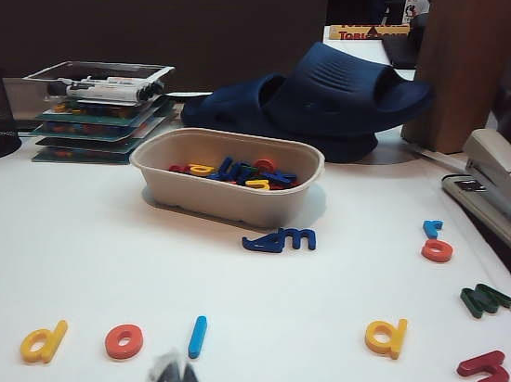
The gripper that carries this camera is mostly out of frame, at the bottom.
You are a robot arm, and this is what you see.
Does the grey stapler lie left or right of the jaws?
right
